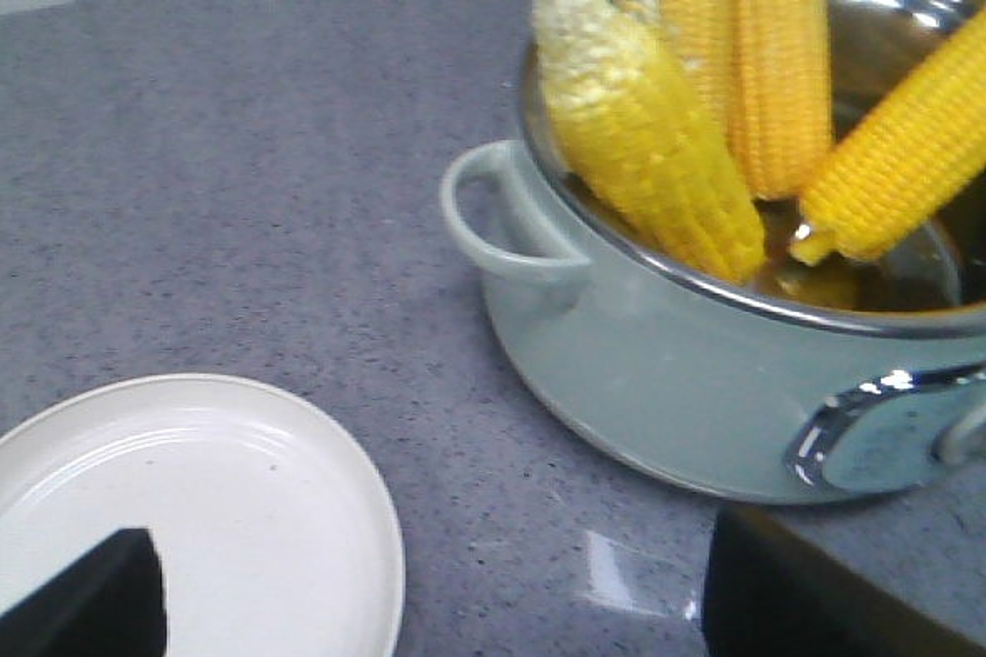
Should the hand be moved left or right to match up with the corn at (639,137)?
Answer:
From what I can see, right.
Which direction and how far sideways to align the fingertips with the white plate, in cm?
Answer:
Something like 6.9 cm left.
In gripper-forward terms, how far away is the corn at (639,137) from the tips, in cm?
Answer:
Approx. 17.3 cm.
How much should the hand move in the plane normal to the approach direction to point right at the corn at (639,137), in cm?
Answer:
It's 6.8 cm right and 4.2 cm up in the gripper's frame.
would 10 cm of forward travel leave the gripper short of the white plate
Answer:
Yes.
